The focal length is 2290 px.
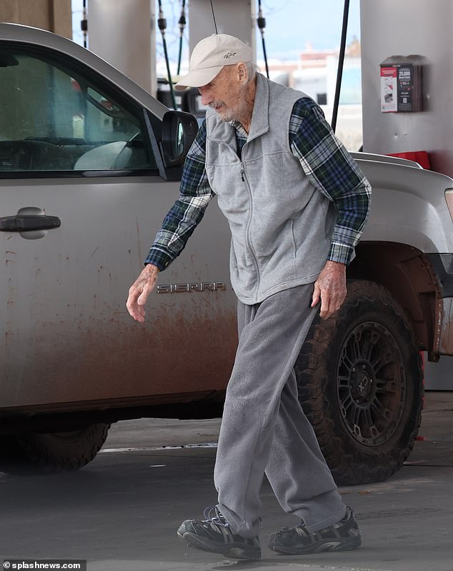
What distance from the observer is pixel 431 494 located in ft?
31.2

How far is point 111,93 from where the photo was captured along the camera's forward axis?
925 cm

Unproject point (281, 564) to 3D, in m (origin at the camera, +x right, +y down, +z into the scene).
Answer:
(0.17, 0.88, 7.18)

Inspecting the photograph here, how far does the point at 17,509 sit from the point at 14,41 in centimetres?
198

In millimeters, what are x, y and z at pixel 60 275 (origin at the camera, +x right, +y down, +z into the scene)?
(-630, -39, 8671)

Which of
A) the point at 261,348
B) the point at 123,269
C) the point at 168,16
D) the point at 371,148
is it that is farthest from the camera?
the point at 168,16

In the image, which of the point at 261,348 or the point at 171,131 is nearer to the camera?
the point at 261,348

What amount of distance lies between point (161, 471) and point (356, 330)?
1.92 meters

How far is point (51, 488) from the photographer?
34.9ft

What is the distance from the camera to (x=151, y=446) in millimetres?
13319

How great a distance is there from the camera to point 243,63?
23.7 ft

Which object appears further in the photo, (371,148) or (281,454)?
(371,148)

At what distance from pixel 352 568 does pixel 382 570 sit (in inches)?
4.2

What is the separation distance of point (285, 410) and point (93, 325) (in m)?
1.64

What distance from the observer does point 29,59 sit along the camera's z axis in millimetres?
9040

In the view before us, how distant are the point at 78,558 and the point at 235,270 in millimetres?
1080

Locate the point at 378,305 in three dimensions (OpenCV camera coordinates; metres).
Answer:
(0.67, 0.09, 10.03)

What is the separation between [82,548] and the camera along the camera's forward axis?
25.7 ft

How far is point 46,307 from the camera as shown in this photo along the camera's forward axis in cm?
863

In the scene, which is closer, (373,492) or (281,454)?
(281,454)

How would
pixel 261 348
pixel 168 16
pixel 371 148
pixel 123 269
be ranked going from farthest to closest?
pixel 168 16, pixel 371 148, pixel 123 269, pixel 261 348

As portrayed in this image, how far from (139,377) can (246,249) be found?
1893 millimetres

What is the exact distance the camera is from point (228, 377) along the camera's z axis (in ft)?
31.4
